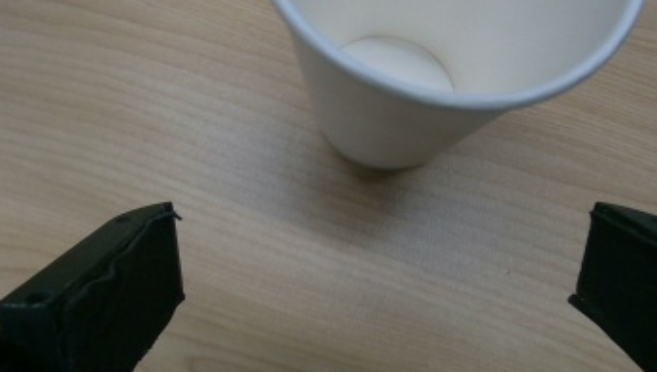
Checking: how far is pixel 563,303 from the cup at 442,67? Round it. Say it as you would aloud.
Four inches.
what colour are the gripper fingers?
black
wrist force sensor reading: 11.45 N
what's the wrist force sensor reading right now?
the wrist force sensor reads 11.45 N.
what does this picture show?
an empty white cup sits on a wood-grain surface, with two dark gripper fingers at the lower corners.
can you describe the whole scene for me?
a plain white cup stands on a light wood-grain surface near the top of the view, partly cut off by the edge. two dark gripper fingers come in from the lower left and lower right, spread apart with nothing between them. the lighting is fairly dim, with a soft shadow near the cup.
